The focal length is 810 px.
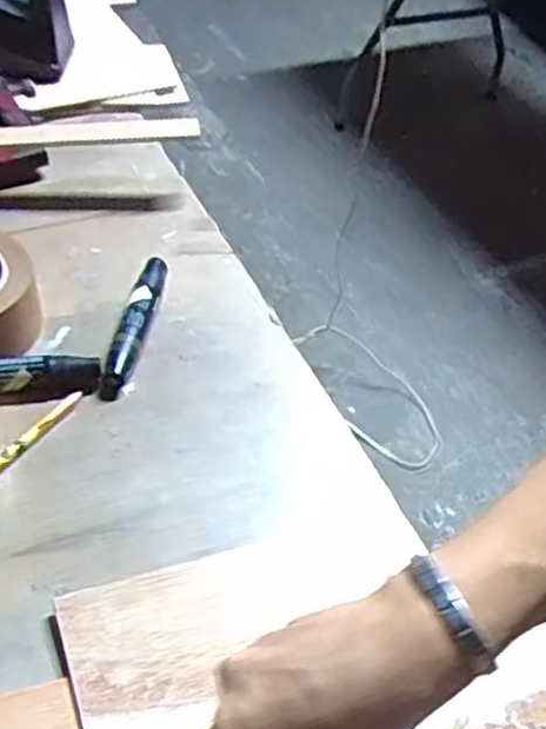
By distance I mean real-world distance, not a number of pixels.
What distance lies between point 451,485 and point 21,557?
113.4 cm

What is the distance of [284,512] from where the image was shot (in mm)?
521

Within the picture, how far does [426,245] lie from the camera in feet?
6.420

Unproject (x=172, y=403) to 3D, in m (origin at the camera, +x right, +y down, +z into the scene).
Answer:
(-0.073, 0.030, 0.591)

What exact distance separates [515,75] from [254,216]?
1.111 m

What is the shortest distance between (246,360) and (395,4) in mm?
1919

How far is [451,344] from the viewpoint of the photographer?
5.865 ft

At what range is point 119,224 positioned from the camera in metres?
0.747

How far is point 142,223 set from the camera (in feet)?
2.461

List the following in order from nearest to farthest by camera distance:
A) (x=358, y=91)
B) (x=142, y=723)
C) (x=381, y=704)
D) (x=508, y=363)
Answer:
(x=381, y=704) → (x=142, y=723) → (x=508, y=363) → (x=358, y=91)

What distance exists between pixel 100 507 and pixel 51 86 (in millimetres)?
522

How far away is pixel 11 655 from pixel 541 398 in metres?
1.426

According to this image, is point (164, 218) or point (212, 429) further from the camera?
point (164, 218)

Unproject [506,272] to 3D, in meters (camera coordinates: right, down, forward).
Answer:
(0.567, -0.217, 1.978)

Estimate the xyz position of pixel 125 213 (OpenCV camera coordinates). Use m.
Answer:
(-0.132, -0.132, 0.755)

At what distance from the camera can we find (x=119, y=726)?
16.22 inches

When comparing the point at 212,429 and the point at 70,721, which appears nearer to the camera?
the point at 70,721

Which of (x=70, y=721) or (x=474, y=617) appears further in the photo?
(x=70, y=721)

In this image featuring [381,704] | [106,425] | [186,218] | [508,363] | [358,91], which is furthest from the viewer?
[358,91]

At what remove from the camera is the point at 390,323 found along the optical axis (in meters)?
1.791

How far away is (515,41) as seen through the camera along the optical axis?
8.621 ft

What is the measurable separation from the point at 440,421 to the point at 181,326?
1073 mm

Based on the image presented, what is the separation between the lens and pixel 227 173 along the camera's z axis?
7.316 ft
